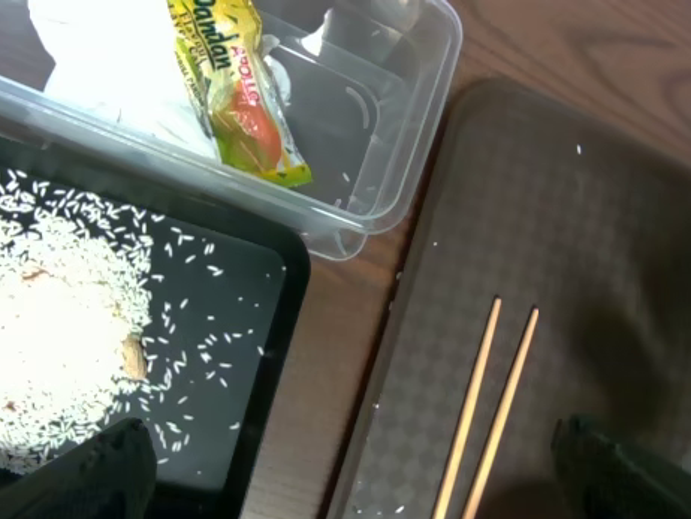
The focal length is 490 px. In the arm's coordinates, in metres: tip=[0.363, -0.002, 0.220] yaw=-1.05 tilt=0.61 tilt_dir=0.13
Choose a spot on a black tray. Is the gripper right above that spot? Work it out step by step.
Black tray: at (272, 373)
Where the gripper would land: (257, 355)
Error right in the picture ~ 0.010 m
Error up in the picture ~ -0.011 m
Picture right, in the arm's axes = (cos(yaw), sin(yaw)) = (cos(-1.05), sin(-1.05)) = (0.498, -0.867)
Picture up, in the arm's axes = (-sin(yaw), cos(yaw)) = (0.867, 0.498)
Move = error right * picture right + error up * picture up = 0.010 * (0.498, -0.867) + (-0.011) * (0.867, 0.498) = (-0.005, -0.014) m
Goal = tip + move = (0.363, -0.002) + (-0.005, -0.014) = (0.358, -0.016) m
Length of the move = sqrt((-0.005)**2 + (-0.014)**2) = 0.015 m
Lined up (within 0.02 m)? 0.015 < 0.02, so yes
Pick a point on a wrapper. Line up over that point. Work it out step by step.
Wrapper: at (235, 97)
Where the gripper would land: (257, 355)
Error right in the picture ~ -0.020 m
Error up in the picture ~ 0.152 m
Picture right, in the arm's axes = (cos(yaw), sin(yaw)) = (cos(-1.05), sin(-1.05)) = (0.498, -0.867)
Picture up, in the arm's axes = (-sin(yaw), cos(yaw)) = (0.867, 0.498)
Move = error right * picture right + error up * picture up = -0.020 * (0.498, -0.867) + 0.152 * (0.867, 0.498) = (0.122, 0.093) m
Goal = tip + move = (0.363, -0.002) + (0.122, 0.093) = (0.485, 0.091) m
Length of the move = sqrt(0.122**2 + 0.093**2) = 0.153 m
Already lined up (within 0.02 m)? 0.153 >= 0.02, so no
